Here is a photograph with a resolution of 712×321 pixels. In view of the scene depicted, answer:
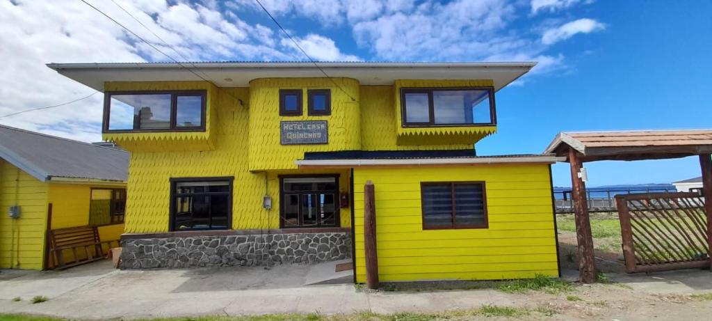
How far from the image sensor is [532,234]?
7.70 m

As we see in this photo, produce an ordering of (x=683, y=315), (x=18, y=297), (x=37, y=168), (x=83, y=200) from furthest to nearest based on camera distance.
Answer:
(x=83, y=200) > (x=37, y=168) > (x=18, y=297) > (x=683, y=315)

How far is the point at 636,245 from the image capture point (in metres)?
7.59

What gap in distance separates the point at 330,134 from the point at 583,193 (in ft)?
20.7

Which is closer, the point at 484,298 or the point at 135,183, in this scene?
the point at 484,298

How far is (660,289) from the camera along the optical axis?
264 inches

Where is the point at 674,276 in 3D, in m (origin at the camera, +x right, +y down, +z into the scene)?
(6.99, 2.55, 7.43)

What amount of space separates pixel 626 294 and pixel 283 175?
8.59 m

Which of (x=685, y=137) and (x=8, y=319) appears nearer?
(x=8, y=319)

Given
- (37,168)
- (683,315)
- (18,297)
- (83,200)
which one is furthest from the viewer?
(83,200)

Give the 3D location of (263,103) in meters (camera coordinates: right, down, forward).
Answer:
(-2.66, -1.65, 9.78)

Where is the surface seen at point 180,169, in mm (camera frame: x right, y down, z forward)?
(-5284, 272, 10195)

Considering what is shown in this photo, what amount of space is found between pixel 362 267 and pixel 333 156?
325cm

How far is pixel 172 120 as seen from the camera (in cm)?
975

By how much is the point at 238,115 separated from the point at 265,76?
1650mm

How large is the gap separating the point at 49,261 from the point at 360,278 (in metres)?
9.42

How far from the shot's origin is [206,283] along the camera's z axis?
8188 millimetres

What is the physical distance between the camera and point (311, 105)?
988 cm

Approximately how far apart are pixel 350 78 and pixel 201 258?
270 inches

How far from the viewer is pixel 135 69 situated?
30.0 feet

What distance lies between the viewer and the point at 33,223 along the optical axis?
9.94m

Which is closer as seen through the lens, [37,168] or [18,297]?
[18,297]

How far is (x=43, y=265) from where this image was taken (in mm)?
9812
